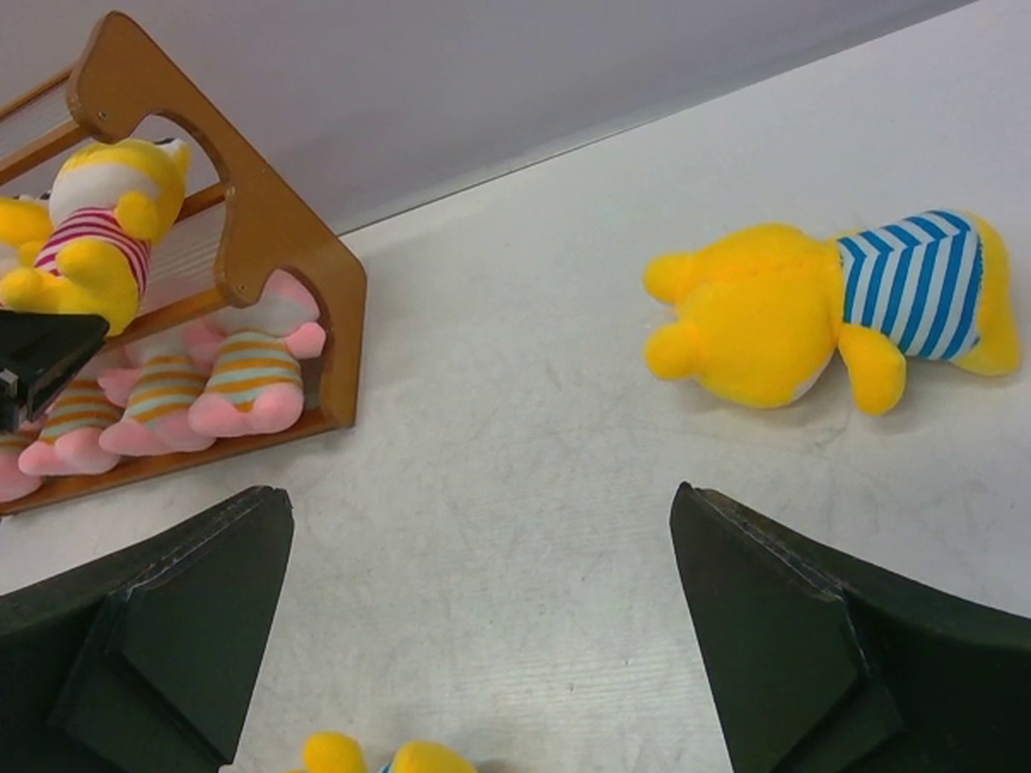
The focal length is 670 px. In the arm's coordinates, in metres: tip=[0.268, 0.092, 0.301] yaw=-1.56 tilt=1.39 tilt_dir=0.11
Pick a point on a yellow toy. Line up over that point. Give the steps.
Yellow toy: at (770, 297)
Where the gripper would land: (716, 663)
Gap right in the image ≈ 0.073 m
Gap up in the image ≈ 0.192 m
Image right, in the arm's axes = (cos(yaw), sin(yaw)) = (cos(-1.56), sin(-1.56)) = (0.011, -1.000)
Image up, in the arm's axes = (-sin(yaw), cos(yaw)) = (1.000, 0.011)
Move = gap right × image right + gap up × image up = 0.073 × (0.011, -1.000) + 0.192 × (1.000, 0.011) = (0.193, -0.071) m
New position = tip + move = (0.268, 0.092) + (0.193, -0.071) = (0.461, 0.021) m
Length of the move = √(0.193² + (-0.071)²) = 0.206 m
Lined up before moving (within 0.02 m)? 0.206 ≥ 0.02, so no
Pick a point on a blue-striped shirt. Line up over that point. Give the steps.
Blue-striped shirt: at (912, 268)
Where the gripper would land: (716, 663)
Gap right in the image ≈ 0.146 m
Gap up in the image ≈ 0.184 m
Image right, in the arm's axes = (cos(yaw), sin(yaw)) = (cos(-1.56), sin(-1.56)) = (0.011, -1.000)
Image up, in the arm's axes = (-sin(yaw), cos(yaw)) = (1.000, 0.011)
Move = gap right × image right + gap up × image up = 0.146 × (0.011, -1.000) + 0.184 × (1.000, 0.011) = (0.186, -0.144) m
New position = tip + move = (0.268, 0.092) + (0.186, -0.144) = (0.454, -0.052) m
Length of the move = √(0.186² + (-0.144)²) = 0.235 m
Lined up before moving (within 0.02 m)? 0.235 ≥ 0.02, so no
